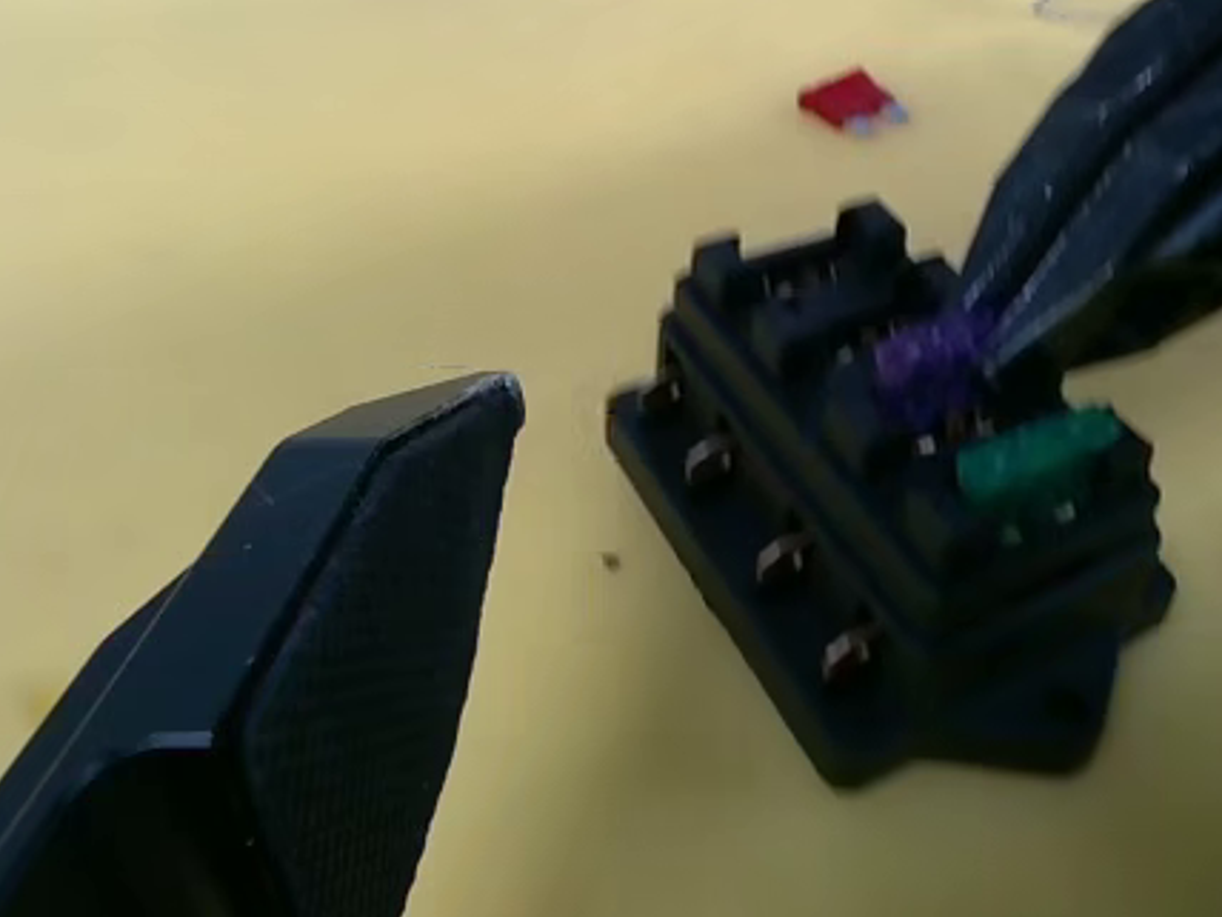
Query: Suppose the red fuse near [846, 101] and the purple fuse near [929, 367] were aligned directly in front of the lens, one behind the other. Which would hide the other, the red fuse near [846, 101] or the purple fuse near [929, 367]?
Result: The purple fuse
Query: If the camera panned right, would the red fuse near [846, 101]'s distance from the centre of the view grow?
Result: No
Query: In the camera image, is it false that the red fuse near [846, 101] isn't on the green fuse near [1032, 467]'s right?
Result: No
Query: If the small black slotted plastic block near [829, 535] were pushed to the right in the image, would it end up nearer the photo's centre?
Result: No
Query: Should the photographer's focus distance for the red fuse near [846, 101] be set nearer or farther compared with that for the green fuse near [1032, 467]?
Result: Farther
